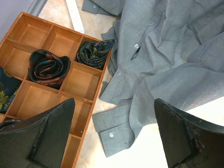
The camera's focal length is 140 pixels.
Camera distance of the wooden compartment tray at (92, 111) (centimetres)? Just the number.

32.8

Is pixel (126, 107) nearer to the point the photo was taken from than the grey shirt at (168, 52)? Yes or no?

no

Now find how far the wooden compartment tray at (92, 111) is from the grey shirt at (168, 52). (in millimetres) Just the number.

221

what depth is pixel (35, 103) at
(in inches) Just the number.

13.4

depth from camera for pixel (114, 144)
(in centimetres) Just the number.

34.9

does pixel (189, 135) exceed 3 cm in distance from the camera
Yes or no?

yes

